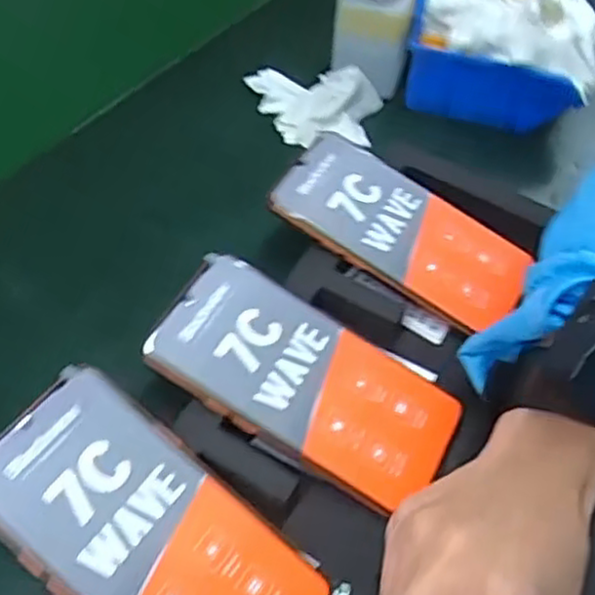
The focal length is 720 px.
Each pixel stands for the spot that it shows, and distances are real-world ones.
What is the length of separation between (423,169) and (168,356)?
0.21 m

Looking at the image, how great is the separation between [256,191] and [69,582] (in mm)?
271

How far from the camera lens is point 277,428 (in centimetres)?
36.9

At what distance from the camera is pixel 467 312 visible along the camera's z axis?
419mm

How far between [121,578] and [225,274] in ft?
0.51

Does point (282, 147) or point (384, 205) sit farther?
point (282, 147)

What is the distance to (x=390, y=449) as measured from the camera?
14.72 inches

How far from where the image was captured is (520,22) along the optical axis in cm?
46.2

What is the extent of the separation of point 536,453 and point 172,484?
167 millimetres

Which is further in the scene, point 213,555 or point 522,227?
point 522,227

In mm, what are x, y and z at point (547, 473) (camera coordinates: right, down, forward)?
(110, 77, 319)

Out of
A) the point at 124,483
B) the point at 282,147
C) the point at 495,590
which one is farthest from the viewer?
the point at 282,147

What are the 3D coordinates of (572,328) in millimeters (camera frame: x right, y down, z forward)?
(119, 13, 309)

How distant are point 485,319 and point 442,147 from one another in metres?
0.15

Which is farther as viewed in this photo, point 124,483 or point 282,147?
point 282,147

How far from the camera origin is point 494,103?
1.648 feet

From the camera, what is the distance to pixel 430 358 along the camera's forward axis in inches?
16.39

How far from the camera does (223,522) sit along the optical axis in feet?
1.13

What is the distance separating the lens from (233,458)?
0.36 meters

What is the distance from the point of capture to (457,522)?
297 millimetres

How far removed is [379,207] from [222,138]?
0.492 feet

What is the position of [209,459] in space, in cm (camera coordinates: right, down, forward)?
(-4.3, 7.9, 36.4)

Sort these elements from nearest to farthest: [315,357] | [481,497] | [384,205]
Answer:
[481,497], [315,357], [384,205]
